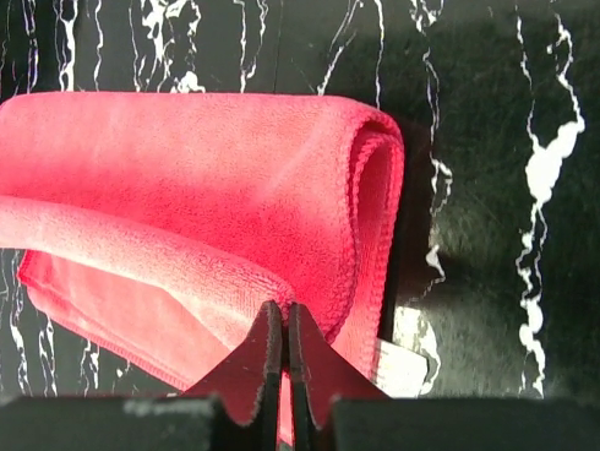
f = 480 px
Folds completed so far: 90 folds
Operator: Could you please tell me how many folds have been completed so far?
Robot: 90 folds
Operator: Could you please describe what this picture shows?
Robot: A gripper holds part of a folded pinkish-red cloth on a black surface with white marble-like veins.
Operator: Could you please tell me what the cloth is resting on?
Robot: A black surface with white veins
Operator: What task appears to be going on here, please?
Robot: Folding or unfolding a cloth
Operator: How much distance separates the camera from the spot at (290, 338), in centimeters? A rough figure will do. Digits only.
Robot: 11
